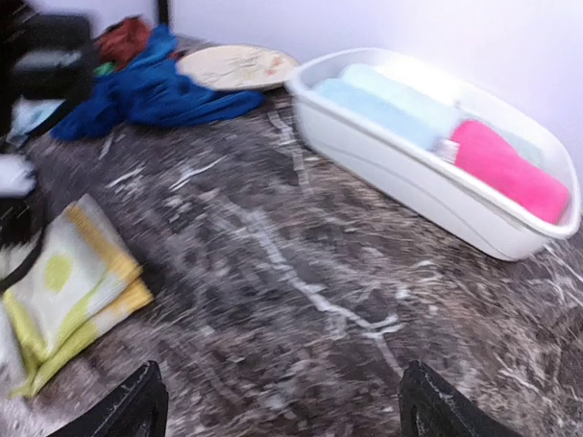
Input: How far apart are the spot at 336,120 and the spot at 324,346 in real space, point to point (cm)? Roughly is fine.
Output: 19
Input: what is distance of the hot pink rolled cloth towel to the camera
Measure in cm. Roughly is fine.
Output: 29
